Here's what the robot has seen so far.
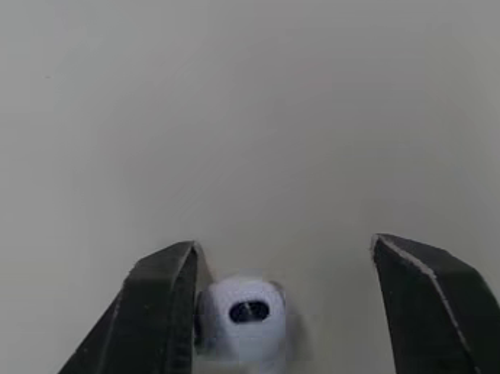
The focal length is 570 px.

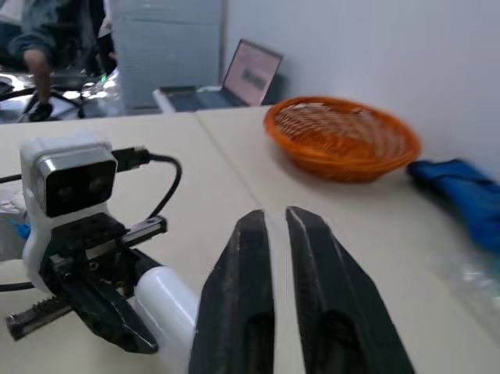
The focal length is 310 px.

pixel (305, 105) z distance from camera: 68 cm
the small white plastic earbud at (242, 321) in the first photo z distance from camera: 9 cm
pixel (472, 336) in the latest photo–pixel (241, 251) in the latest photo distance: 38 cm
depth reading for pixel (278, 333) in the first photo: 10 cm
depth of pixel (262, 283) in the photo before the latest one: 10 cm
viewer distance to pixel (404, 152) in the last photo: 55 cm
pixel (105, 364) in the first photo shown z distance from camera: 7 cm
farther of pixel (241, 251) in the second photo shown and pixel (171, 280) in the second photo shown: pixel (171, 280) in the second photo shown
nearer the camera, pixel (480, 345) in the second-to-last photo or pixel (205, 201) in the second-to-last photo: pixel (480, 345) in the second-to-last photo
